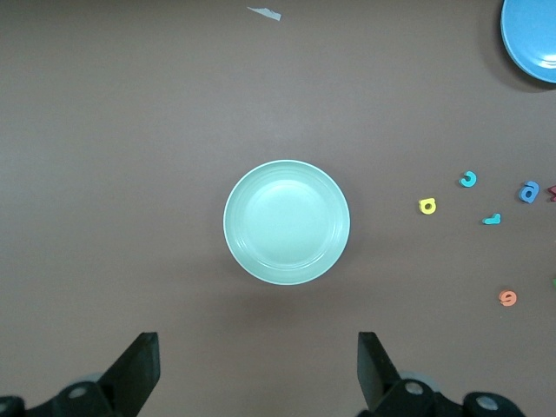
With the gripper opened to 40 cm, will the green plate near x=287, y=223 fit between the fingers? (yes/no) Yes
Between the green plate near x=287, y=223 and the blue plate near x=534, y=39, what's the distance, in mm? Approx. 478 mm
